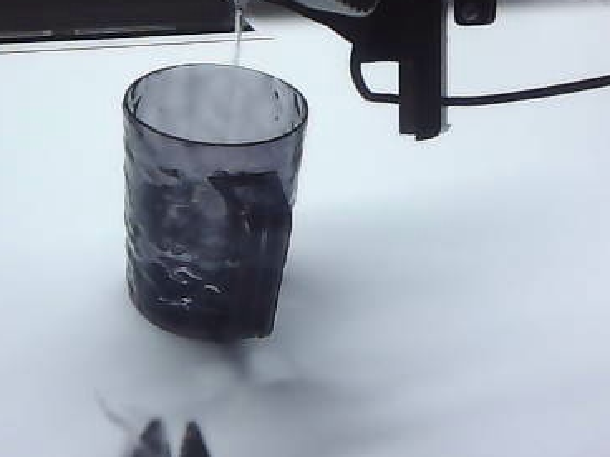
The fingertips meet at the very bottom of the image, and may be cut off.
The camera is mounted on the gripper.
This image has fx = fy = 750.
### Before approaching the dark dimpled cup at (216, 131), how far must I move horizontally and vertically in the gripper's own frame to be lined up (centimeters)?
left 0.6cm / down 8.4cm

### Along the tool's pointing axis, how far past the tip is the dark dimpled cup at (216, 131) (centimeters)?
roughly 24.9cm

